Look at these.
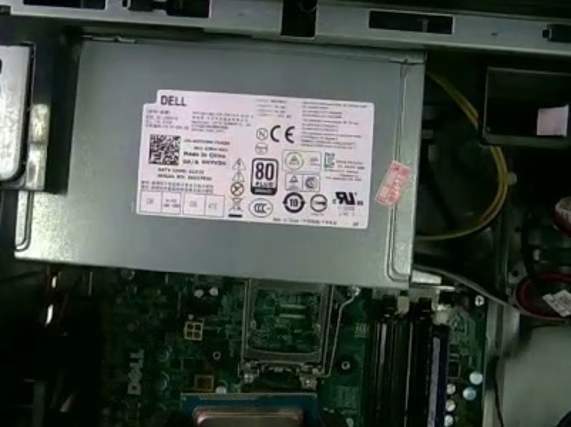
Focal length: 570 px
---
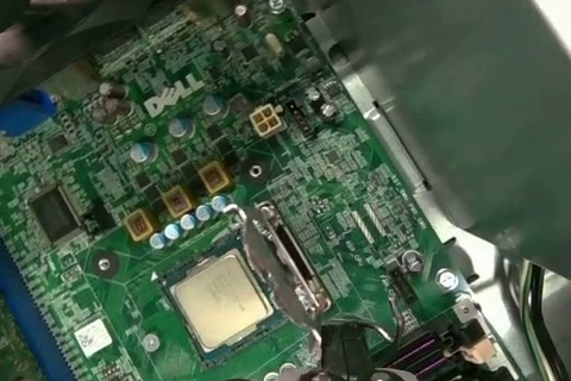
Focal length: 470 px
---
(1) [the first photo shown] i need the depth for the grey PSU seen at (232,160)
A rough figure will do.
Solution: ~189 millimetres
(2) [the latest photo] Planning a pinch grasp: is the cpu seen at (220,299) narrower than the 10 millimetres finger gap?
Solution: no
